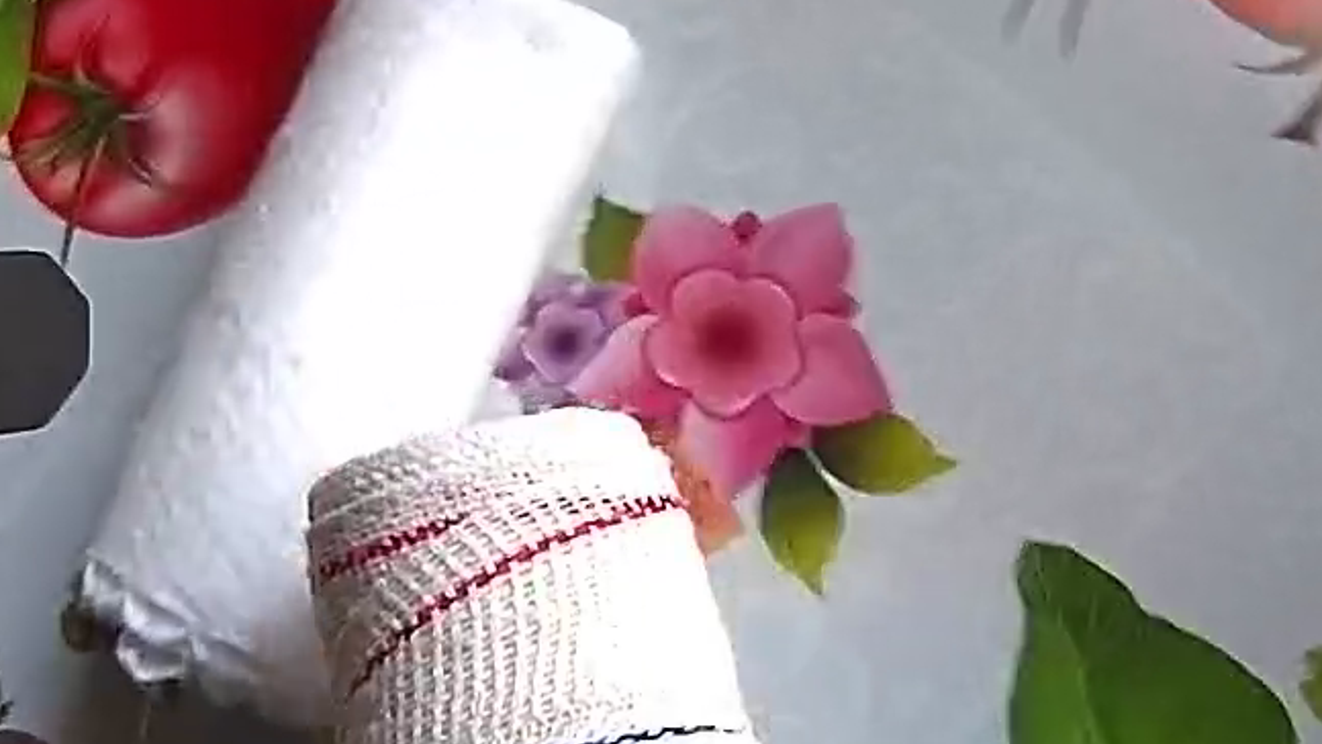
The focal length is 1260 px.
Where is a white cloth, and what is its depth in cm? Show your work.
Position in the image: (434, 152)
Endpoints: (210, 269), (476, 400)
Apparent size = sqrt((476 - 210)**2 + (400 - 269)**2) = 297 px
Actual size ~ 3.9 cm
Distance from the camera = focal length * actual size / apparent size = 1260 * 3.9 / 297 = 16.5 cm
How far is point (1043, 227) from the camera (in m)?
0.16
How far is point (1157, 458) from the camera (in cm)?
15.0
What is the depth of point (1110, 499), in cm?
15.0
